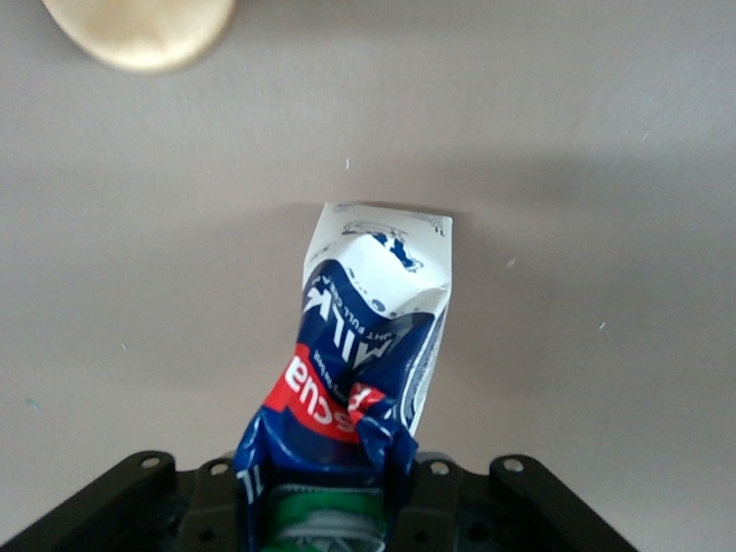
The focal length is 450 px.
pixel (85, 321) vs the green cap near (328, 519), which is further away pixel (85, 321)
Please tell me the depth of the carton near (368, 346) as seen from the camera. 139 mm
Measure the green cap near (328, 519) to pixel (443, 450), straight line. 283 mm
